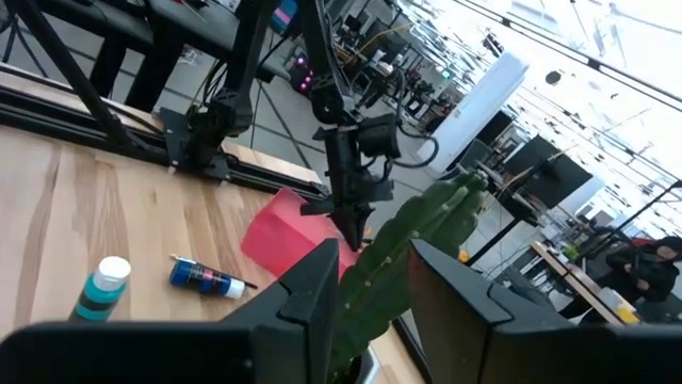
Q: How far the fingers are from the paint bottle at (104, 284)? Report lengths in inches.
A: The paint bottle at (104, 284) is 13.1 in away.
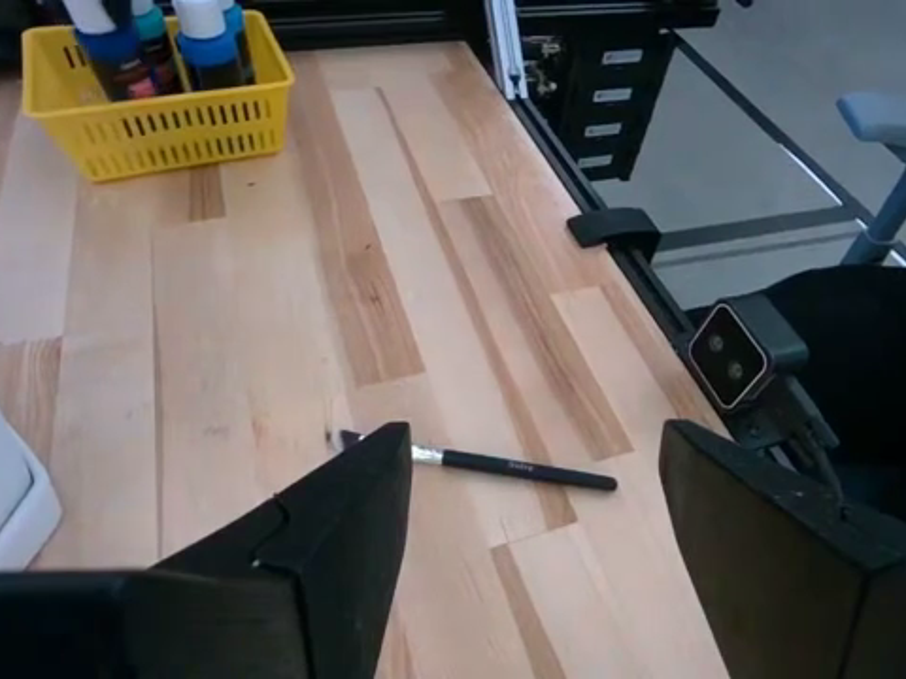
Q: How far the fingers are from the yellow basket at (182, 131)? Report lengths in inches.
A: The yellow basket at (182, 131) is 15.0 in away.
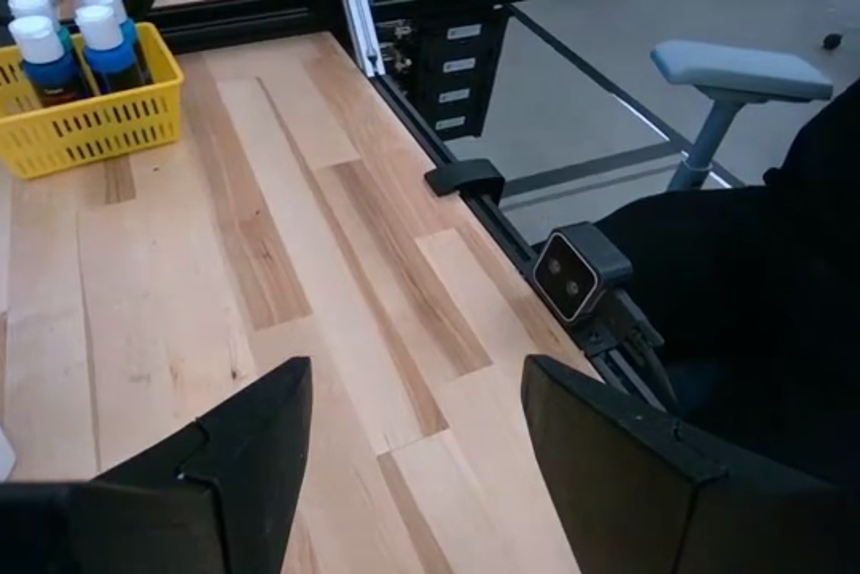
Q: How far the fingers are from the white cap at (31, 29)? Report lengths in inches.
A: The white cap at (31, 29) is 15.8 in away.
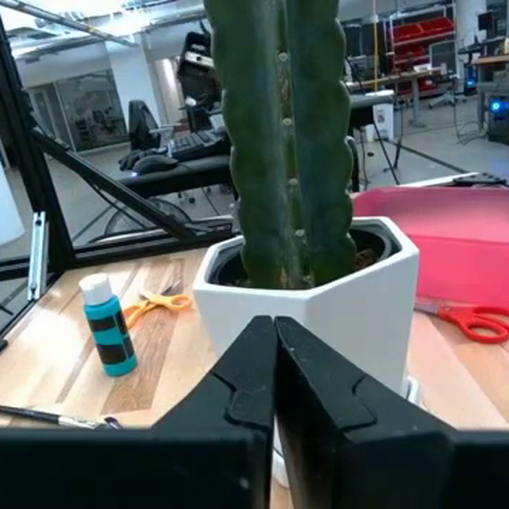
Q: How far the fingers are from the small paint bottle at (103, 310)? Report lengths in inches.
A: The small paint bottle at (103, 310) is 13.8 in away.
